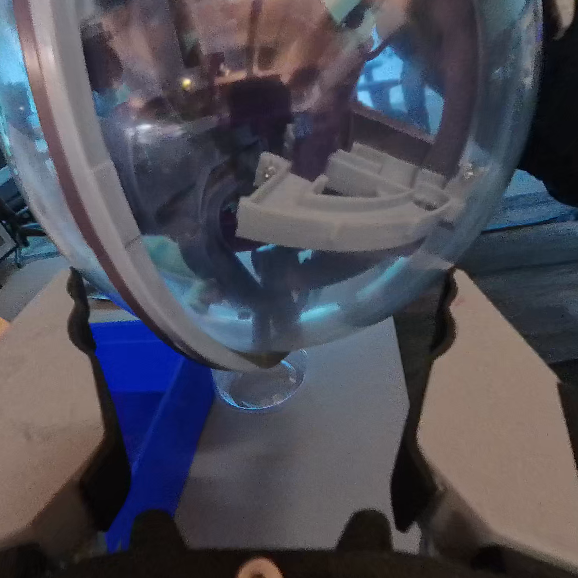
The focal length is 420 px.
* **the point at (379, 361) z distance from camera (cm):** 47.5
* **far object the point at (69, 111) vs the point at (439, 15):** point at (439, 15)
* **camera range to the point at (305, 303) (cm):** 10.8
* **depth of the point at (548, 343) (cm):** 142.1
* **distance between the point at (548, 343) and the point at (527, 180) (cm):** 130.3
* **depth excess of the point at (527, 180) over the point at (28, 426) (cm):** 230.3
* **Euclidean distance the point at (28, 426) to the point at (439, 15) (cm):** 11.9
